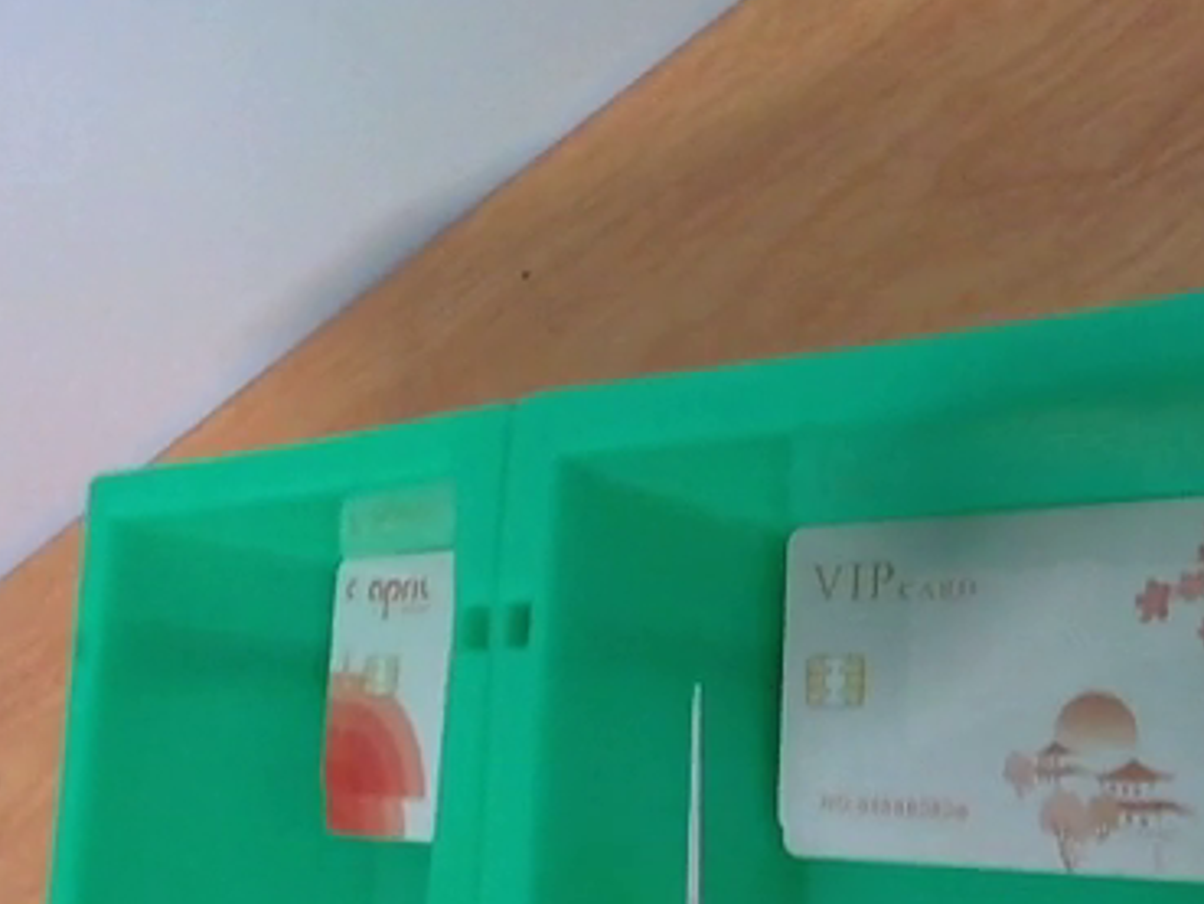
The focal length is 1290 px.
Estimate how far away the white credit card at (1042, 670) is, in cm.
20.1
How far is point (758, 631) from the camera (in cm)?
23.0
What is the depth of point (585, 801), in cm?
19.0
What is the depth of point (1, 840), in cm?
41.8
